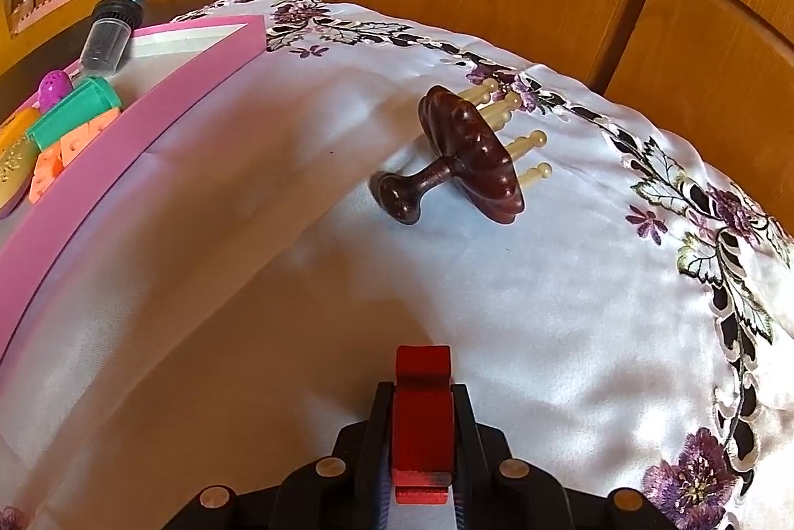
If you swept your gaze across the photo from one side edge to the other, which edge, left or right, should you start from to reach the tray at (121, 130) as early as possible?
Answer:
left
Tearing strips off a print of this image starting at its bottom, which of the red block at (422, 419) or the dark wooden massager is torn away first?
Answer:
the red block
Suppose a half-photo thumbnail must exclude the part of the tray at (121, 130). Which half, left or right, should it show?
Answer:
right
